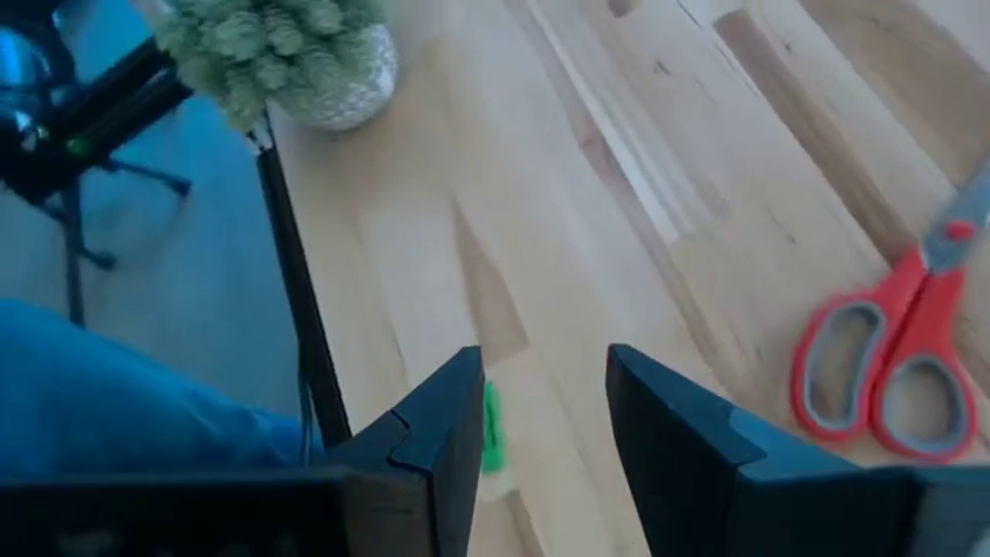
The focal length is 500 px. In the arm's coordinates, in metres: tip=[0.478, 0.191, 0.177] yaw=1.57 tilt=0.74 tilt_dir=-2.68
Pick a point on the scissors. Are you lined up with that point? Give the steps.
Scissors: pixel (908, 307)
Where the gripper would land if lowered straight down: (650, 401)
Gap right in the image ≈ 0.122 m
Gap up in the image ≈ 0.040 m
Image right, in the arm's axes = (cos(yaw), sin(yaw)) = (cos(1.57), sin(1.57)) = (0.001, 1.000)
Image up, in the arm's axes = (-sin(yaw), cos(yaw)) = (-1.000, 0.001)
Move = gap right · image right + gap up · image up = 0.122 · (0.001, 1.000) + 0.040 · (-1.000, 0.001) = (-0.040, 0.122) m
Goal = tip + move = (0.478, 0.191) + (-0.040, 0.122) = (0.438, 0.313) m
Length of the move = √((-0.040)² + 0.122²) = 0.128 m
Lined up (within 0.02 m)? 0.128 ≥ 0.02, so no
